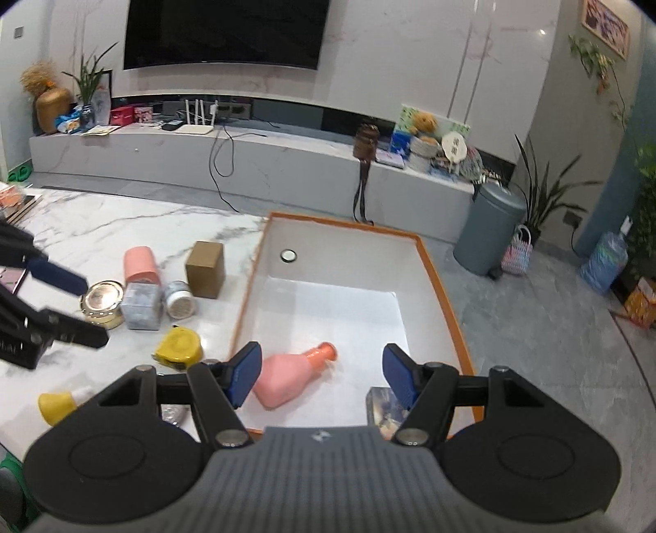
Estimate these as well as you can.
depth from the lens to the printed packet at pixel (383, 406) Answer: About 0.30 meters.
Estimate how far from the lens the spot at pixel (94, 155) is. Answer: About 1.43 meters.
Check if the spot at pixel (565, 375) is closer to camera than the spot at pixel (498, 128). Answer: Yes.
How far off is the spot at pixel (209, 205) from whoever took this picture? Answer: About 1.41 meters.
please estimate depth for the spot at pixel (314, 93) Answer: About 1.39 meters.
